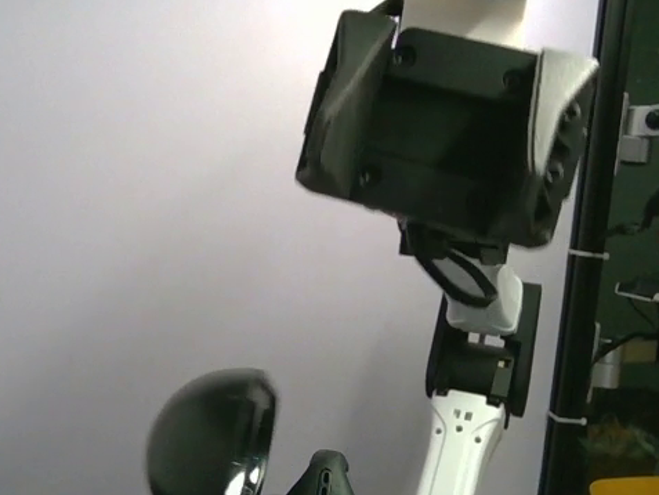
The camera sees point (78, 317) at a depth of 70.8cm.
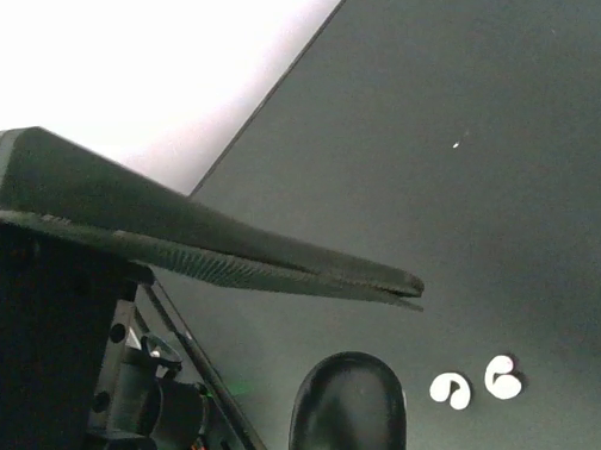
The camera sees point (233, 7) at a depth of 64.9cm.
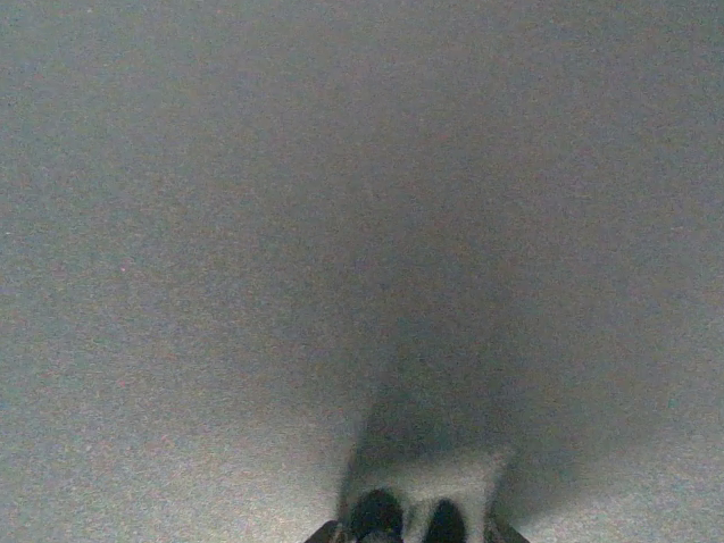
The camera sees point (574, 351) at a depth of 10.5cm.
